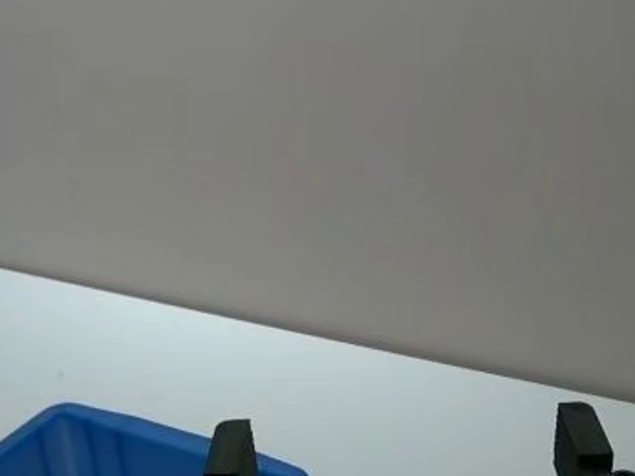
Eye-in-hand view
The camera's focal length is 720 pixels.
how far away is the surface at 491,315 from the camera in this shot
Options: 628 cm | 59 cm | 286 cm | 130 cm
59 cm
what depth is the surface at 465,202 at
Options: 265 cm | 57 cm | 572 cm | 122 cm
57 cm
Is the surface at 489,114 at less than 74 cm from the camera?
Options: No | Yes
Yes
Okay, how far behind the surface at 588,22 does the surface at 53,158 sit?
Options: 8 cm | 24 cm | 13 cm
24 cm
From the surface at 588,22, how far is the surface at 53,158?
Options: 28 cm | 51 cm | 91 cm | 16 cm
51 cm
Let me check the distance from the surface at 491,315 to the surface at 489,114.
Options: 37 cm | 17 cm | 8 cm
17 cm
Is the surface at 310,356 nearer than 40 cm to the camera or not?
Options: Yes | No
No
What's the depth to the surface at 423,264?
Options: 60 cm | 34 cm | 20 cm
60 cm
